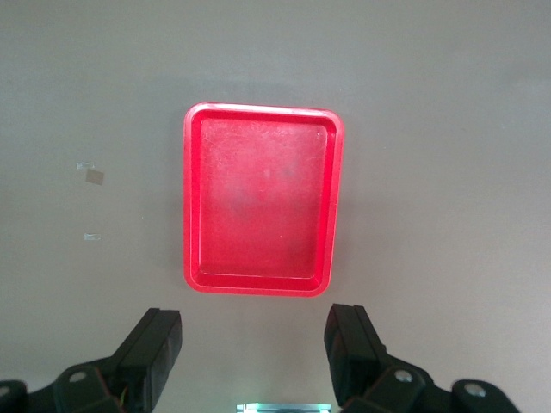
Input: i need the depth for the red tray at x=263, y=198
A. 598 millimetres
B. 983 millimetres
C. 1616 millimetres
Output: A
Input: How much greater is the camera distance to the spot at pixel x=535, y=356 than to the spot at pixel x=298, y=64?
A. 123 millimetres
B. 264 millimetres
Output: A
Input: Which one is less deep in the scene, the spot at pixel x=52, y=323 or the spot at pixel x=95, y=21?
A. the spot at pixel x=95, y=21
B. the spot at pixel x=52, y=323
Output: A
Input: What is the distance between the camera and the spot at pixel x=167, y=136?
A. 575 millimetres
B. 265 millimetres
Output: A
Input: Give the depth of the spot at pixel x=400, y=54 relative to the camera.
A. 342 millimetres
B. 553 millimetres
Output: B
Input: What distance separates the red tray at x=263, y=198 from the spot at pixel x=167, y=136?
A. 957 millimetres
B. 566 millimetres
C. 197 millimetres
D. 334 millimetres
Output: C
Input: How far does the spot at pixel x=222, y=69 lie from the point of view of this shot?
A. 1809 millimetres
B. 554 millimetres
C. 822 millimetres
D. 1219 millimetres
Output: B
